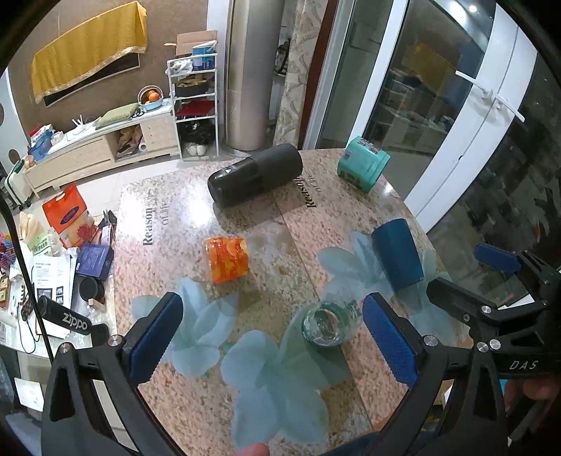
depth at the speckled table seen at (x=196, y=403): 20.9 cm.
estimated depth of the large black tumbler: 36.6 cm.
the orange patterned cup seen at (x=228, y=259) real width: 5.4 cm.
the large black tumbler seen at (x=254, y=174)–the dark blue cup seen at (x=398, y=254) distance: 28.5 cm.
3D dist the teal cup seen at (x=363, y=163) to the orange patterned cup seen at (x=228, y=259): 33.5 cm.
the white shelf rack depth (from camera): 138.6 cm.
